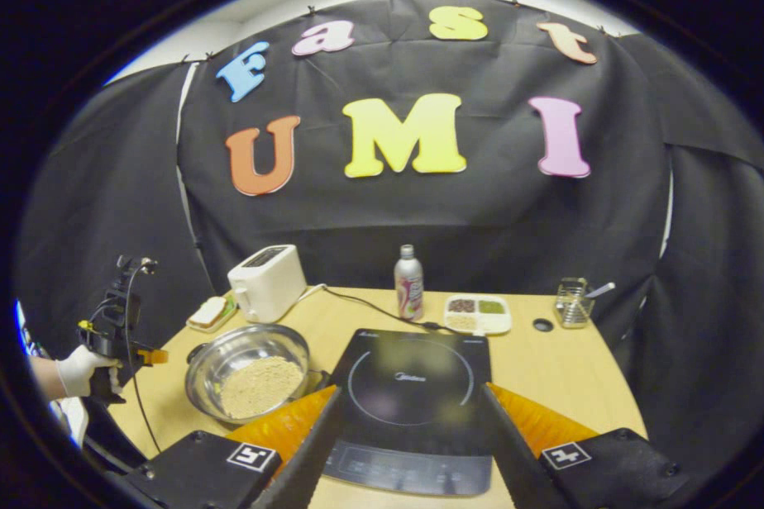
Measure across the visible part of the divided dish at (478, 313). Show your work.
True size ≈ 16.4 cm
Edge pixels: (443, 314), (511, 314)
Size in the image = 511 - 443 = 68 px
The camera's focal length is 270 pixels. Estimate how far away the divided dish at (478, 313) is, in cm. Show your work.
Depth = focal length * true size / size in the image = 270 * 16.4 / 68 = 65.1 cm
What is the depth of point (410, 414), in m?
0.34
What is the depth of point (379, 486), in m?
0.23
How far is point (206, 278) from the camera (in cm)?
92.9
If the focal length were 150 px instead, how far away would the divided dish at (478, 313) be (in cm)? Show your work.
Depth = focal length * true size / size in the image = 150 * 16.4 / 68 = 36.2 cm
